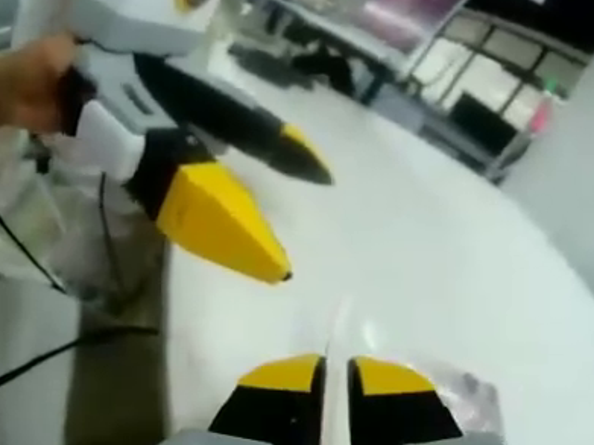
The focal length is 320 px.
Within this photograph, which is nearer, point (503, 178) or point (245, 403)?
point (245, 403)

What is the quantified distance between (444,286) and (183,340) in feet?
0.764

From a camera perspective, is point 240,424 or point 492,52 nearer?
point 240,424

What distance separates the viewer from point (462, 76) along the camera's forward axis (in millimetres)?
3510

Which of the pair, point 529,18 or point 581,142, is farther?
point 529,18

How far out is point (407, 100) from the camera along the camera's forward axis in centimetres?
223.6

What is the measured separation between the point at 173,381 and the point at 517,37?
452.1 centimetres

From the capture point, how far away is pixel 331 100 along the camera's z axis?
1.936 ft

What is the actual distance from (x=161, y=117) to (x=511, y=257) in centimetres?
55.3

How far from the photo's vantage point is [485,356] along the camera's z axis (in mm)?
215

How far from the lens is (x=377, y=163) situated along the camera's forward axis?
43.3 centimetres

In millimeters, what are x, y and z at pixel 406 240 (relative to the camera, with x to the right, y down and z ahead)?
(105, 18, 297)

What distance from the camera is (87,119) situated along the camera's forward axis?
0.354ft

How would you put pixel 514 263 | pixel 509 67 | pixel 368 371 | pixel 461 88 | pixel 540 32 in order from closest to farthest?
pixel 368 371 → pixel 514 263 → pixel 540 32 → pixel 509 67 → pixel 461 88

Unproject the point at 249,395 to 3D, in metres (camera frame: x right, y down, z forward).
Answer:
(-0.014, 0.049, 0.081)

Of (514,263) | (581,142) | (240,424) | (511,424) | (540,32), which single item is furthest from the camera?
(540,32)

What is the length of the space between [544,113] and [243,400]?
3.289 metres

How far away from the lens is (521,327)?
285mm

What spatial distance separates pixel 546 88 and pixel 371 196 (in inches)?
143.13

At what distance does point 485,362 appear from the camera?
0.208 meters

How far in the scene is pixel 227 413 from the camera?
72 millimetres

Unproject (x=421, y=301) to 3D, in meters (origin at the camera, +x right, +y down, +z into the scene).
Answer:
(0.096, 0.062, 0.232)

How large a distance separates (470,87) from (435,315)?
165.15 inches
